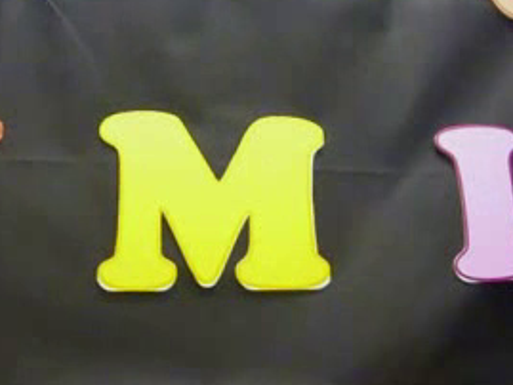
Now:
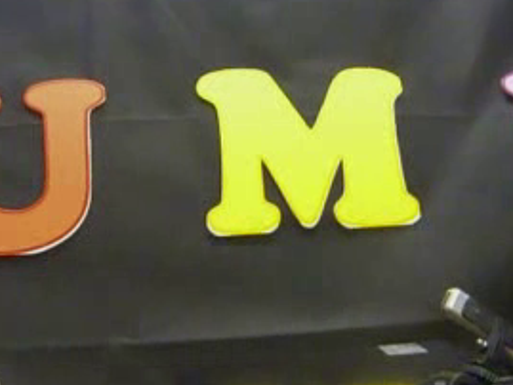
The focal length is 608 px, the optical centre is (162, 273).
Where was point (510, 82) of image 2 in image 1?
[444, 139]
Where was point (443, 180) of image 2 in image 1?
[359, 242]
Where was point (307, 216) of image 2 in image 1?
[206, 274]
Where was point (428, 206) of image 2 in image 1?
[339, 270]
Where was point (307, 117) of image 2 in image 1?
[217, 167]
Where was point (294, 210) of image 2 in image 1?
[192, 267]
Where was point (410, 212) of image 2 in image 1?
[319, 276]
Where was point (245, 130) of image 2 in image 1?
[147, 178]
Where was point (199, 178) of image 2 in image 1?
[93, 227]
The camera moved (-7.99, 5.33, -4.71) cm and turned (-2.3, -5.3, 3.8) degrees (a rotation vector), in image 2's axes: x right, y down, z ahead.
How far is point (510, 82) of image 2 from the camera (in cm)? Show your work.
Match in image 1: (444, 139)
Lens distortion: too large to triangulate
Estimated depth ≈ 82.5 cm
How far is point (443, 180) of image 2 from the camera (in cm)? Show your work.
Match in image 1: (359, 242)
Lens distortion: too large to triangulate
Estimated depth ≈ 86.5 cm
